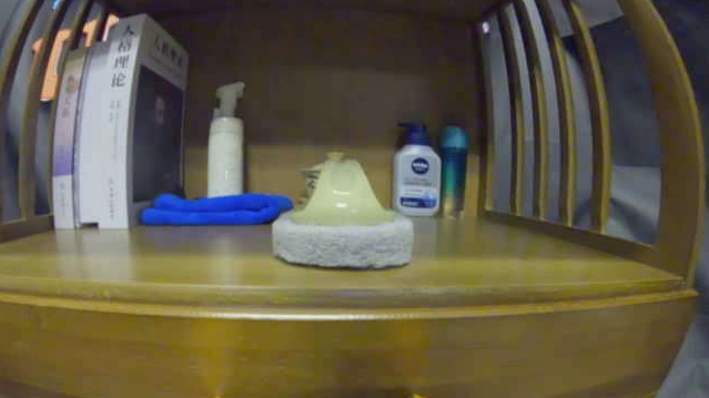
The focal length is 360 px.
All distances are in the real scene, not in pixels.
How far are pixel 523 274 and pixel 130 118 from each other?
1.161ft

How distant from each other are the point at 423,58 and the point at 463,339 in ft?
1.548

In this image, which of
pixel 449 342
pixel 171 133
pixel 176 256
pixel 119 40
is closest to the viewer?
pixel 449 342

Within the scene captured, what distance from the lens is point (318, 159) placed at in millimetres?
466

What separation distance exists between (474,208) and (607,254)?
267mm

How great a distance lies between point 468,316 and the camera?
12.4 centimetres

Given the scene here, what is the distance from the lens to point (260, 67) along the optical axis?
0.454 meters

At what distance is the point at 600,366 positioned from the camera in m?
0.137

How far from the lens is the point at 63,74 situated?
0.272 m

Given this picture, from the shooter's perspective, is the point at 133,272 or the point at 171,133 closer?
the point at 133,272

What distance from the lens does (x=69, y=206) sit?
282 millimetres

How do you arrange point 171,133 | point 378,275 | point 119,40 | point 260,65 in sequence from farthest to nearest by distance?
point 260,65
point 171,133
point 119,40
point 378,275

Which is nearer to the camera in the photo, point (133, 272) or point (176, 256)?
point (133, 272)

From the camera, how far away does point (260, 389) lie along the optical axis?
0.372ft

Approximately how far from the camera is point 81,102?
277 millimetres

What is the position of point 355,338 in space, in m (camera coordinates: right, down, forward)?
(0.001, 0.057, 0.119)

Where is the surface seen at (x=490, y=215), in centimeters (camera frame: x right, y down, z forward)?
(18.4, 1.9, 45.9)

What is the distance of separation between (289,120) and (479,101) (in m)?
0.272

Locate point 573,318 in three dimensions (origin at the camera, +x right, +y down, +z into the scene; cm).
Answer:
(10.2, 5.6, 13.2)

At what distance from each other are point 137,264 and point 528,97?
429 mm

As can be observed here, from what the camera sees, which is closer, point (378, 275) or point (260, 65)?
point (378, 275)

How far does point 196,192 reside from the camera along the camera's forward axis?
0.447 metres

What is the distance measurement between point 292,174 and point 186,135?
160mm
